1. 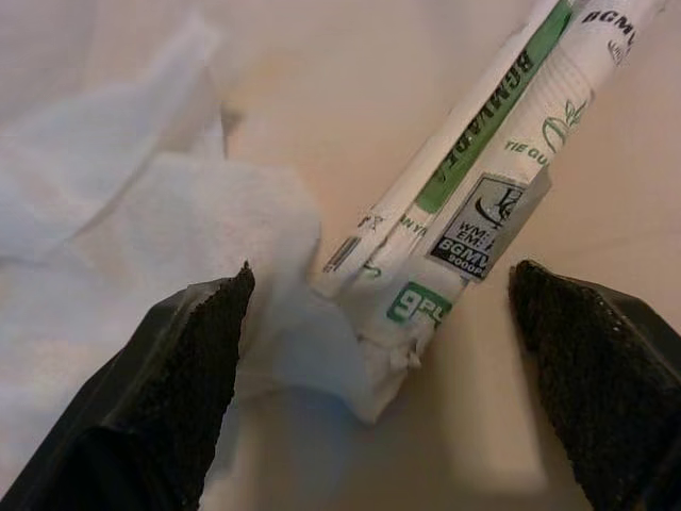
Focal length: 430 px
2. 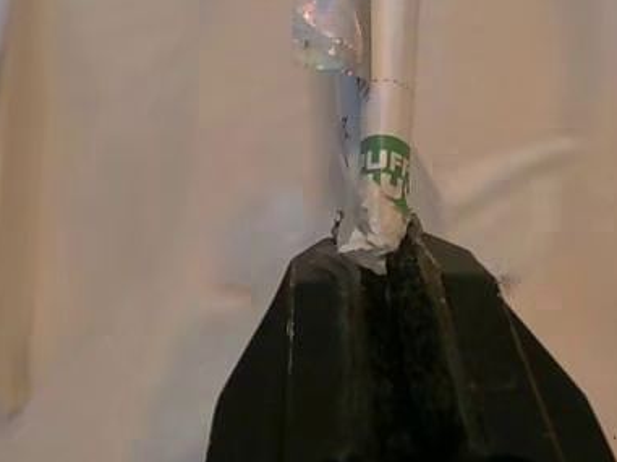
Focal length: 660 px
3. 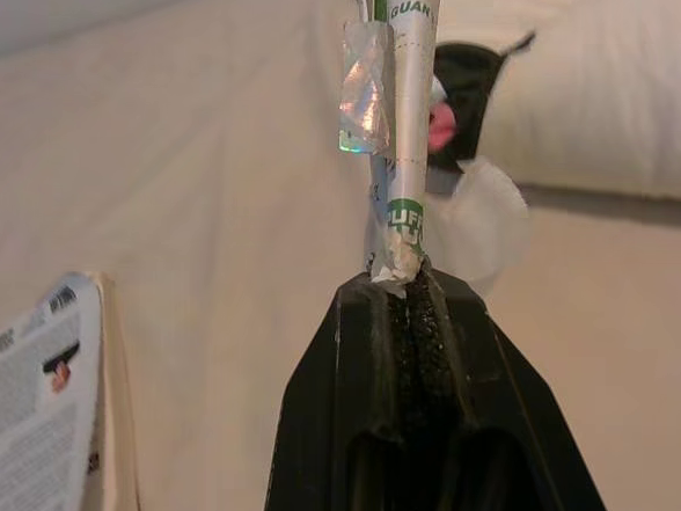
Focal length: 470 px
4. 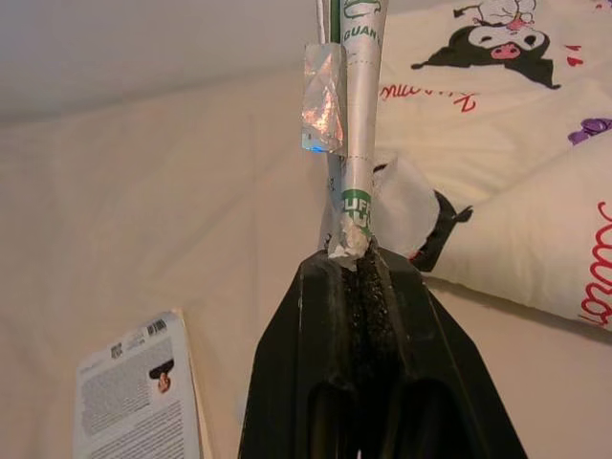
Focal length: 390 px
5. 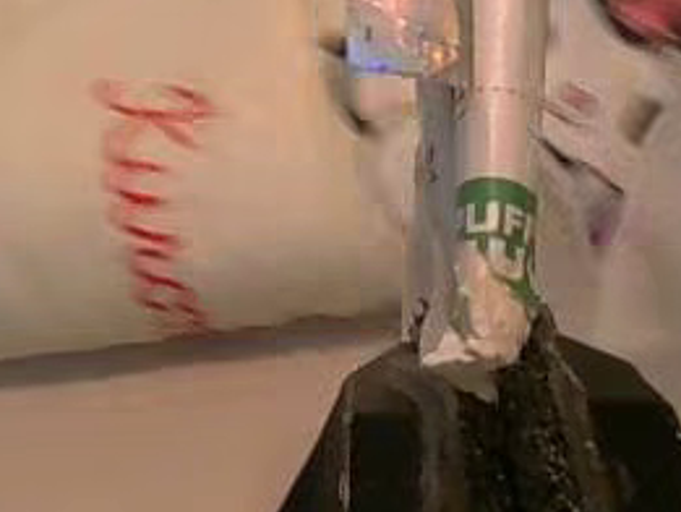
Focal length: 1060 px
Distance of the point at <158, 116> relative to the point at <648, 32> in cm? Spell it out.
twenty centimetres
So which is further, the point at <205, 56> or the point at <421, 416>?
the point at <205, 56>
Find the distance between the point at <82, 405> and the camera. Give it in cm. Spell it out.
forty-six centimetres
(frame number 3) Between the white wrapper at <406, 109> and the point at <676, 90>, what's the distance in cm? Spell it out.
eighteen centimetres
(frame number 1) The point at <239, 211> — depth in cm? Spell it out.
eleven centimetres
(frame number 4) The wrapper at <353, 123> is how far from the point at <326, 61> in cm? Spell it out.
two centimetres
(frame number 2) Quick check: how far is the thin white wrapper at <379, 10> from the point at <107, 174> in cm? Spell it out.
thirteen centimetres
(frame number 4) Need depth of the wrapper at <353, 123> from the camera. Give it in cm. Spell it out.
ten centimetres
